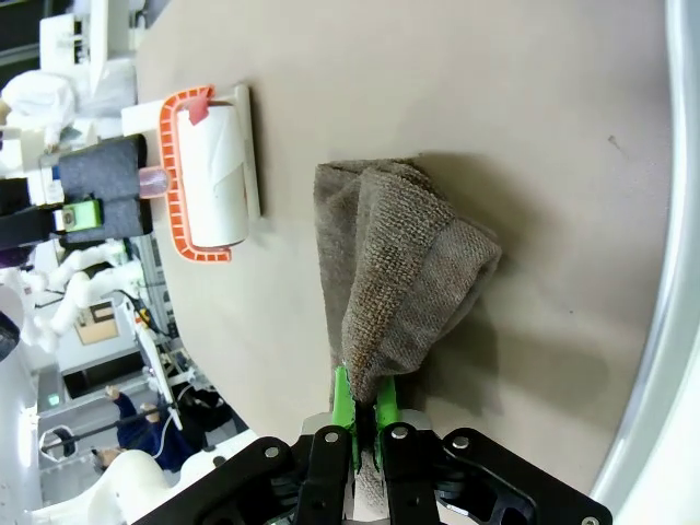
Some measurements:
Operator: How far do you reckon the point at x=649, y=360 is from the cloth at x=398, y=273 in centimeters? Number only.
Robot: 8.2
Operator: Roughly how far is the point at x=176, y=56 from the point at x=601, y=429 in the actual scene in centimeters? Number only.
Robot: 52.2
Operator: So how far away from us is the cloth at x=398, y=273 in this picture in centimeters? Number only.
Robot: 12.1
Operator: Tell me the distance from the camera to the point at x=444, y=409. Measure in centimeters. Number only.
Robot: 20.8
